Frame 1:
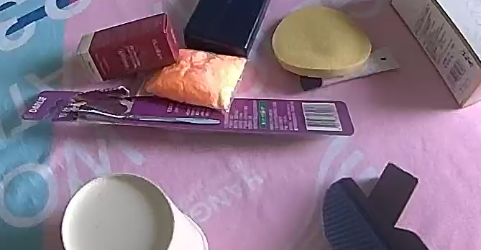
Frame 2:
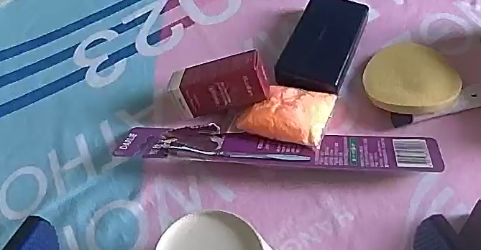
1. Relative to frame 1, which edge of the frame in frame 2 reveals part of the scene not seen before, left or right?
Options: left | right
left
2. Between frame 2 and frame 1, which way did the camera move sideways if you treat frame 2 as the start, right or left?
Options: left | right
right
